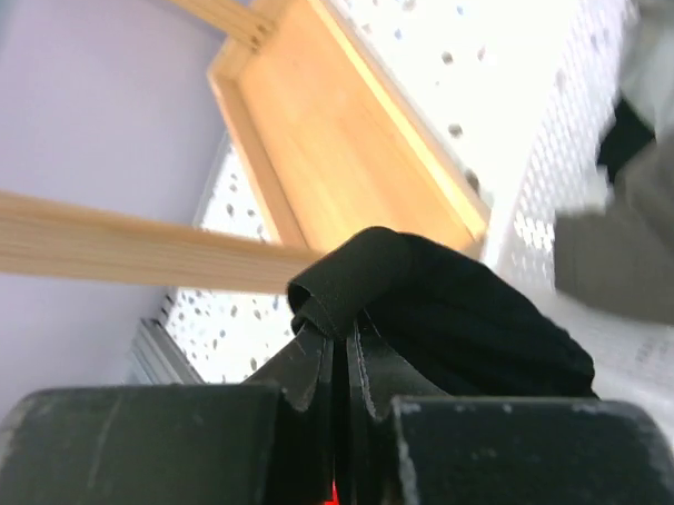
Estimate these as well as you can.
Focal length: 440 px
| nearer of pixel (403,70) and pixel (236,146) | pixel (403,70) |
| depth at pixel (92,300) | 32.4 inches |
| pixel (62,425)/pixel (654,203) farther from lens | pixel (654,203) |
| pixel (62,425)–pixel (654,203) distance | 13.7 inches |
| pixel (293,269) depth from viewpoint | 13.4 inches |
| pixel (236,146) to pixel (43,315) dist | 18.5 inches |
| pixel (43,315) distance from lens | 30.6 inches |
